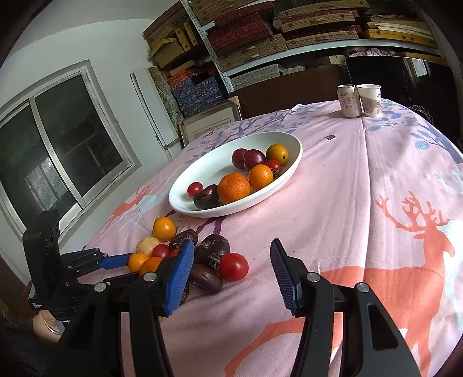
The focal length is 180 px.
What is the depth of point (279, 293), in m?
0.135
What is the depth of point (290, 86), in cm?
102.2
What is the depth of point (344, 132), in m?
0.321
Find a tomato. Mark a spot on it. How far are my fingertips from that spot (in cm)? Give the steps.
Where the fingertips would meet: at (234, 247), depth: about 12.9 cm
Tomato: at (233, 266), depth: about 15.4 cm
Ahead = object depth - fingertip depth = 15.4 - 12.9 = 2.5 cm
Right of the fingertips: about -0.1 cm
Down from the fingertips: about 2.6 cm
Distance = sqrt(ahead^2 + right^2 + down^2) = sqrt(2.5^2 + (-0.1)^2 + 2.6^2) = 3.6 cm
